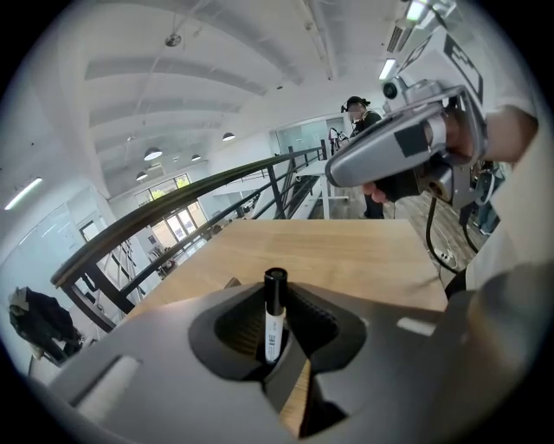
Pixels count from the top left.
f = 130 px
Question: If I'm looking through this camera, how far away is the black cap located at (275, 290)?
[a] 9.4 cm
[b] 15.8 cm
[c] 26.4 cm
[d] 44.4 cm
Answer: a

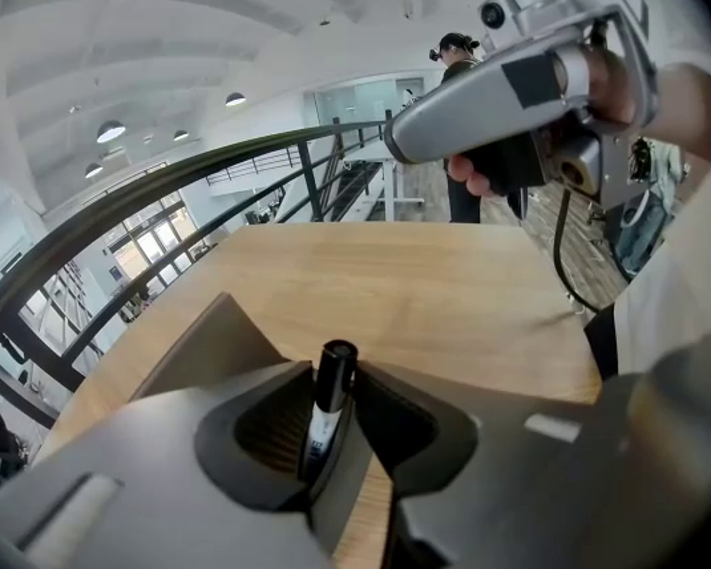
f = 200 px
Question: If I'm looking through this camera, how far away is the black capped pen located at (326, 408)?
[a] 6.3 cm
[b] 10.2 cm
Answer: b

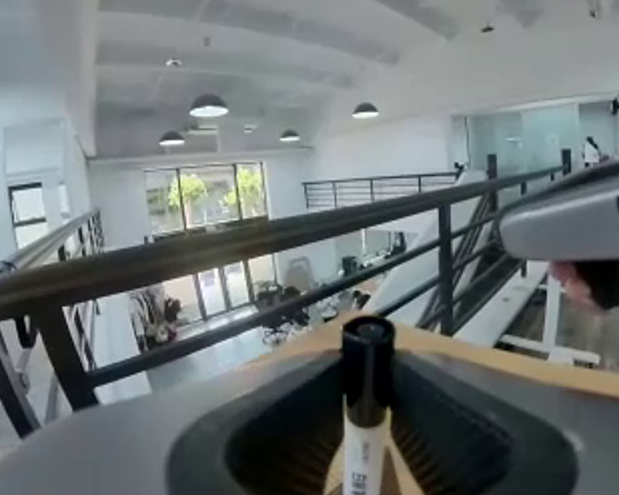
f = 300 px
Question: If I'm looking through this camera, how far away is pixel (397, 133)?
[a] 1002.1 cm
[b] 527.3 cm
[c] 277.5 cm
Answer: b

